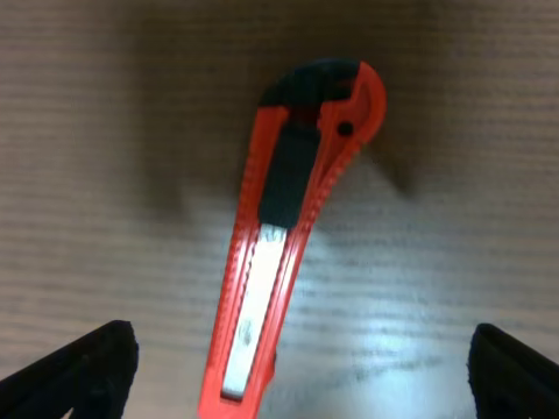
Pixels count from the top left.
If the end effector travels 18 millimeters straight along where it's pointed, does it stop short of the red utility knife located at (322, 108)?
A) Yes
B) No
=> A) Yes
What left-right shift would put the TCP in line with the red utility knife?
=> right: 8 millimeters
in the cam frame, jaws up or down toward the red utility knife
A) down
B) up
=> B) up
